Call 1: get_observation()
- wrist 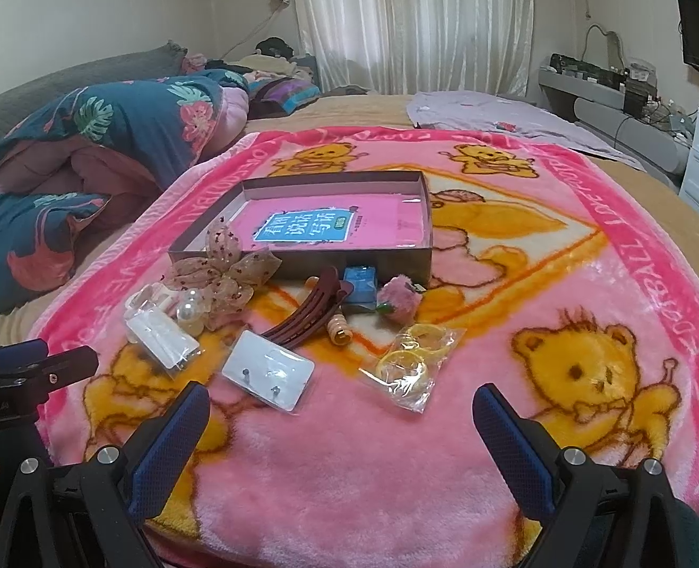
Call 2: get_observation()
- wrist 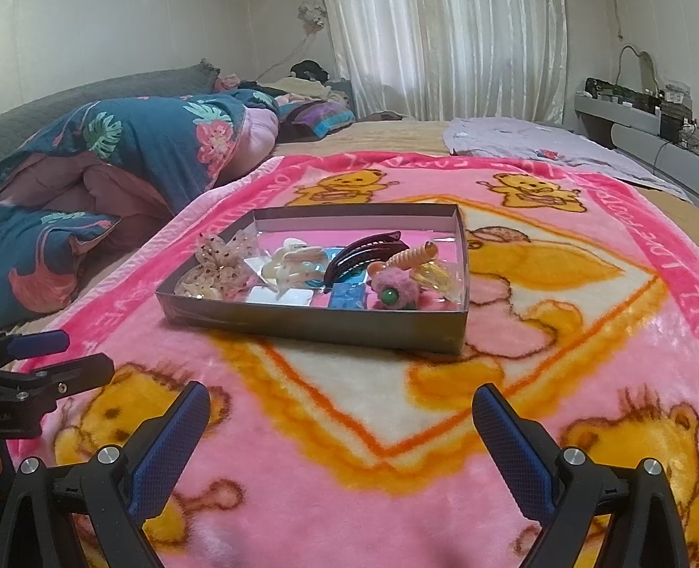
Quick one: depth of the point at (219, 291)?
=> 314 mm
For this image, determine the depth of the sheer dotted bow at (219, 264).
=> 344 mm
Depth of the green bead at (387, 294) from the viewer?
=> 271 mm
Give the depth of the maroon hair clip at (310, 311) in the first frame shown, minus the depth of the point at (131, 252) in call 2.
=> -297 mm
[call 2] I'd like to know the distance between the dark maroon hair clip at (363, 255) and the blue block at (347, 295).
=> 86 mm
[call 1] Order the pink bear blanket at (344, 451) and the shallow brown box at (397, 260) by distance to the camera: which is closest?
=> the pink bear blanket
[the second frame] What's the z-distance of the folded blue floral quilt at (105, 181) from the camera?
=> 525 mm
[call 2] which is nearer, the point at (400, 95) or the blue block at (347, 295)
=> the blue block at (347, 295)
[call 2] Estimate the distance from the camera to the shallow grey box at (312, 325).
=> 256 mm
